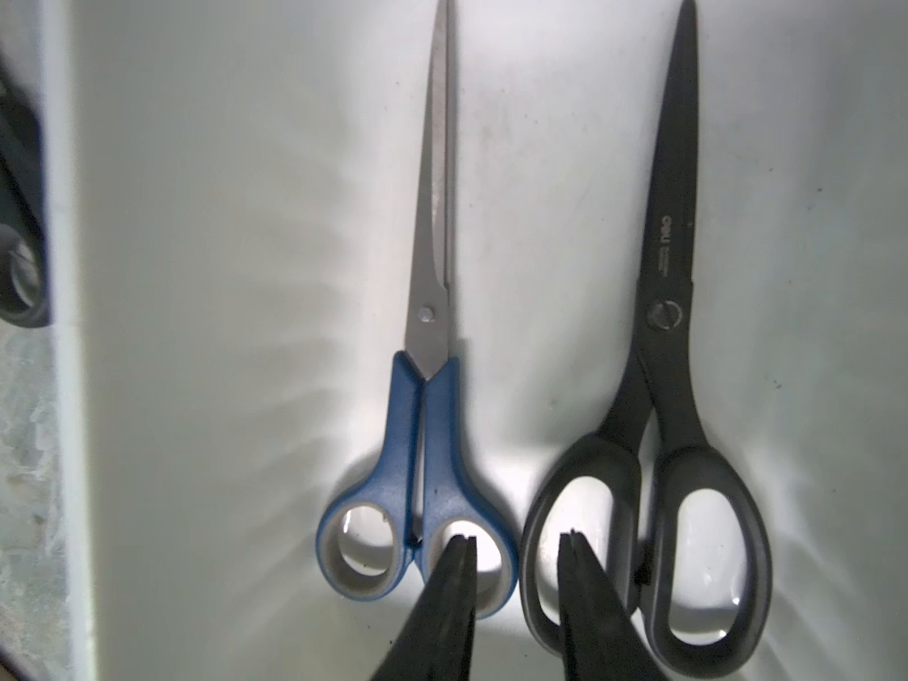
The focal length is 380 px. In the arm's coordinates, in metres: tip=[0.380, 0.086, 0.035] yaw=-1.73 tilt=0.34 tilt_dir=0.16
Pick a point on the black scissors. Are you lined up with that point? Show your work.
Black scissors: at (691, 466)
Where the gripper would land: (521, 483)
Offset right in the picture ≈ 0.048 m
Offset up in the picture ≈ 0.015 m
Picture right, in the arm's axes = (cos(yaw), sin(yaw)) = (cos(-1.73), sin(-1.73)) = (-0.159, -0.987)
Picture up, in the arm's axes = (-sin(yaw), cos(yaw)) = (0.987, -0.159)
Move = offset right × picture right + offset up × picture up = 0.048 × (-0.159, -0.987) + 0.015 × (0.987, -0.159) = (0.007, -0.050) m
New position = tip + move = (0.380, 0.086) + (0.007, -0.050) = (0.387, 0.036) m
Distance to move = √(0.007² + (-0.050)²) = 0.050 m
Lined up (within 0.02 m)? 0.050 ≥ 0.02, so no
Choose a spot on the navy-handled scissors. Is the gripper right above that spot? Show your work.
Navy-handled scissors: at (427, 367)
Where the gripper would land: (521, 483)
Offset right in the picture ≈ -0.028 m
Offset up in the picture ≈ 0.038 m
Picture right, in the arm's axes = (cos(yaw), sin(yaw)) = (cos(-1.73), sin(-1.73)) = (-0.159, -0.987)
Picture up, in the arm's axes = (-sin(yaw), cos(yaw)) = (0.987, -0.159)
Move = offset right × picture right + offset up × picture up = -0.028 × (-0.159, -0.987) + 0.038 × (0.987, -0.159) = (0.042, 0.022) m
New position = tip + move = (0.380, 0.086) + (0.042, 0.022) = (0.422, 0.108) m
Distance to move = √(0.042² + 0.022²) = 0.047 m
Lined up (within 0.02 m)? 0.047 ≥ 0.02, so no
